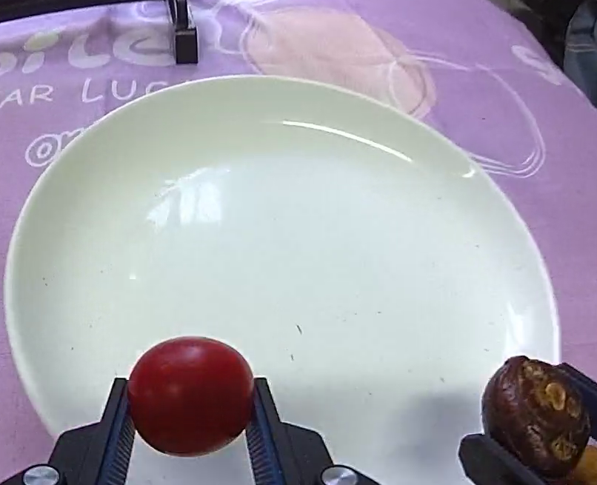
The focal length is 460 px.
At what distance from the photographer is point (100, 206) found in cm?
20.5

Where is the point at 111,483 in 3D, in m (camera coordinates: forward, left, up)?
(0.076, 0.035, -0.048)

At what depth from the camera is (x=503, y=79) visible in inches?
15.21

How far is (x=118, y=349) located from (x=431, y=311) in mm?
148

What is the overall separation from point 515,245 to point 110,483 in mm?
227

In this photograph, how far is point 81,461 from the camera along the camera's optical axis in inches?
2.95

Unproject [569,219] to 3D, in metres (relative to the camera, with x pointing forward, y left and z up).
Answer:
(0.290, -0.200, 0.020)

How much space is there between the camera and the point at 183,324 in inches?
7.34

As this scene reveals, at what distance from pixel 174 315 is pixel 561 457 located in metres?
0.159

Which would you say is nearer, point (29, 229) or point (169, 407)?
point (169, 407)

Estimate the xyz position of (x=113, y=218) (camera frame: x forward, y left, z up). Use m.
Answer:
(0.207, 0.089, 0.012)

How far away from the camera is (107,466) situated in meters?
0.076

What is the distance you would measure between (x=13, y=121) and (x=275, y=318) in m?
0.213

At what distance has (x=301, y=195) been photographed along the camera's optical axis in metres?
0.248

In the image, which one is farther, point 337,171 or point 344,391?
point 337,171

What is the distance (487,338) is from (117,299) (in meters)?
0.179

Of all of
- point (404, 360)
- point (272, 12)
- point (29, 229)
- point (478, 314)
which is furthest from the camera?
point (272, 12)

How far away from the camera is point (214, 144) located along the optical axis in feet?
0.814

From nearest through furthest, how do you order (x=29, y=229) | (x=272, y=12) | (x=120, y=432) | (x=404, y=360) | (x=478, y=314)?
1. (x=120, y=432)
2. (x=29, y=229)
3. (x=404, y=360)
4. (x=478, y=314)
5. (x=272, y=12)

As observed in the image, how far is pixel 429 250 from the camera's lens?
243 mm

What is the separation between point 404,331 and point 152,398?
140 mm

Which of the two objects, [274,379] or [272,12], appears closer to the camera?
[274,379]

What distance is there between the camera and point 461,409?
188 mm
